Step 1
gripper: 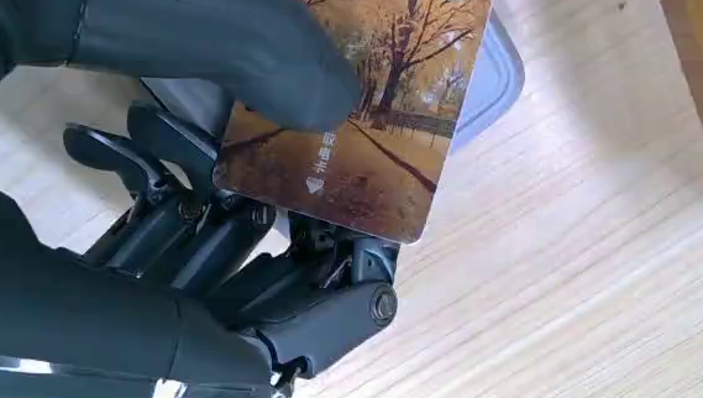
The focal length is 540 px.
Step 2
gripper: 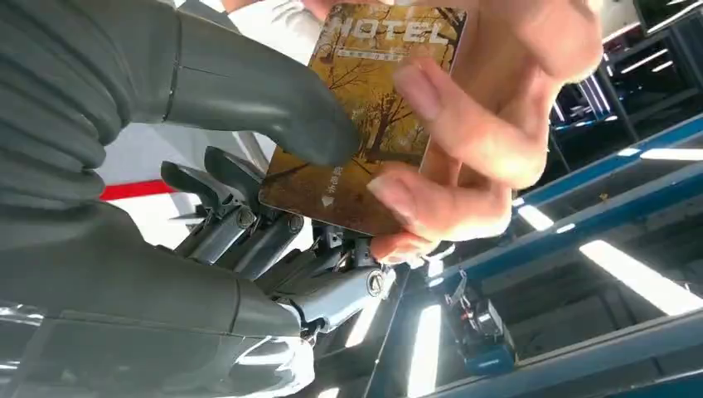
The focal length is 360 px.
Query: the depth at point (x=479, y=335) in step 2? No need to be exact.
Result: From where the picture was taken, point (x=479, y=335) in step 2 is about 1867 mm away.
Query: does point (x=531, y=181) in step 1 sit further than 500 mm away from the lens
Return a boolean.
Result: False
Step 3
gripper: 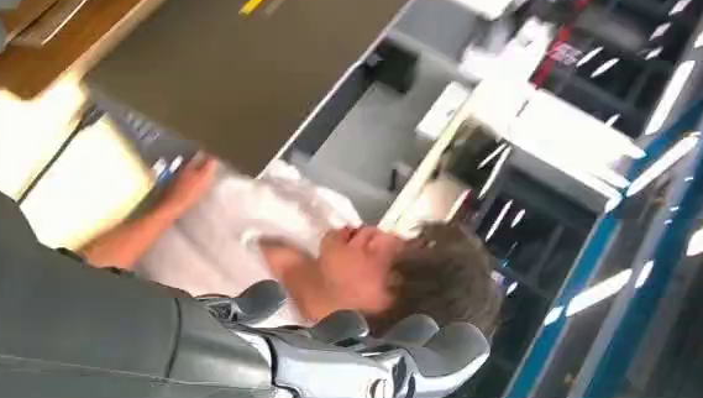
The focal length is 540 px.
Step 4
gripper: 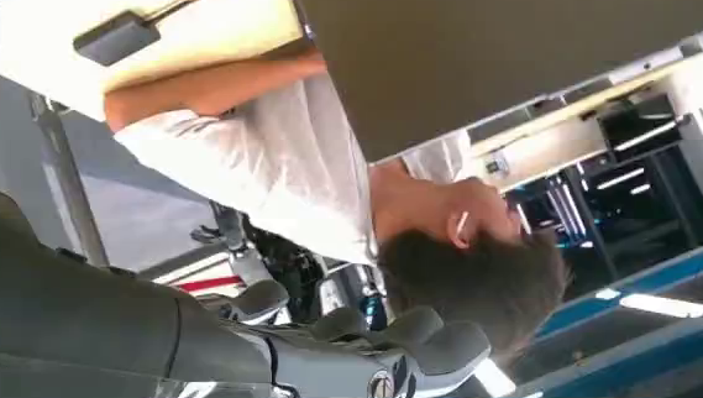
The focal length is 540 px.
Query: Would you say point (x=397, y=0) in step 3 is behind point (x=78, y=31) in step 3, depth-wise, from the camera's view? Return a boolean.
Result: True
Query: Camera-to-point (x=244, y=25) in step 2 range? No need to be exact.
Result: Along the camera's viewing axis, point (x=244, y=25) in step 2 is 562 mm out.
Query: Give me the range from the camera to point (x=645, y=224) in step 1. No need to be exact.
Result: From where the picture was taken, point (x=645, y=224) in step 1 is about 271 mm away.
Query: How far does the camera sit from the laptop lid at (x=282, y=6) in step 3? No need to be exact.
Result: The depth of the laptop lid at (x=282, y=6) in step 3 is 496 mm.
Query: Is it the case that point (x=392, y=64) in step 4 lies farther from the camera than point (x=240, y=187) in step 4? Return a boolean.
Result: False
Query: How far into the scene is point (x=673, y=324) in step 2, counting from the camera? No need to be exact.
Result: Point (x=673, y=324) in step 2 lies at roughly 1860 mm from the camera.
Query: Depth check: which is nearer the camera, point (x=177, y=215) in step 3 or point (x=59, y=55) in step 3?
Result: Depth-wise, of point (x=177, y=215) in step 3 and point (x=59, y=55) in step 3, the nearer is point (x=59, y=55) in step 3.
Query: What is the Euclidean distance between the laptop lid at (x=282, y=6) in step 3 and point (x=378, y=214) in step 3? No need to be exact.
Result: Straight-line distance, the laptop lid at (x=282, y=6) in step 3 to point (x=378, y=214) in step 3: 2313 mm.
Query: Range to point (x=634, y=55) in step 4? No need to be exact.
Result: From where the picture was taken, point (x=634, y=55) in step 4 is about 357 mm away.
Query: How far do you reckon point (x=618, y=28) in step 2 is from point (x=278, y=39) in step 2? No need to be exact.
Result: Between point (x=618, y=28) in step 2 and point (x=278, y=39) in step 2, the distance is 2686 mm.
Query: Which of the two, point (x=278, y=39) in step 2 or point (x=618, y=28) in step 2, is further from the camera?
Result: In terms of distance to the camera, between point (x=278, y=39) in step 2 and point (x=618, y=28) in step 2 the larger belongs to point (x=618, y=28) in step 2.
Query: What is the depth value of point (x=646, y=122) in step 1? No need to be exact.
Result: The depth at point (x=646, y=122) in step 1 is 247 mm.
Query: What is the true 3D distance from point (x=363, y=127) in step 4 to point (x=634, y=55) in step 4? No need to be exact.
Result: A string stretched from point (x=363, y=127) in step 4 to point (x=634, y=55) in step 4 would measure 189 mm.
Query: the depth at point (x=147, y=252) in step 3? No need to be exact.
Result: The distance between the lens and point (x=147, y=252) in step 3 is 752 mm.
